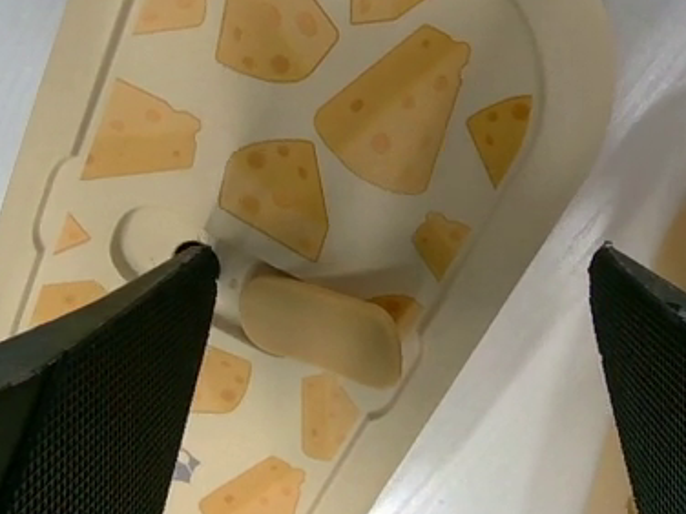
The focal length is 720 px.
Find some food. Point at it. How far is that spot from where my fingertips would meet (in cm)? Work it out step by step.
Where the fingertips would meet: at (397, 254), depth ~ 14.9 cm
Food: at (385, 124), depth ~ 13.4 cm
Forward = object depth - fingertip depth = 13.4 - 14.9 = -1.5 cm
Right of the fingertips ~ -0.2 cm
Down from the fingertips ~ -2.6 cm
Straight-line distance = sqrt(forward**2 + right**2 + down**2) = sqrt((-1.5)**2 + (-0.2)**2 + (-2.6)**2) = 3.0 cm
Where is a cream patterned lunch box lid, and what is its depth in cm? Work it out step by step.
Pixel: (329, 68)
Edge pixels: (50, 61), (480, 336)
Size in pixels = sqrt((480 - 50)**2 + (336 - 61)**2) = 510 px
Physical size ~ 10.1 cm
Depth = focal length * physical size / size in pixels = 720 * 10.1 / 510 = 14.3 cm
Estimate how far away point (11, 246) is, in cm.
15.3
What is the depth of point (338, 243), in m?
0.143
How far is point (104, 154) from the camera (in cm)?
14.3
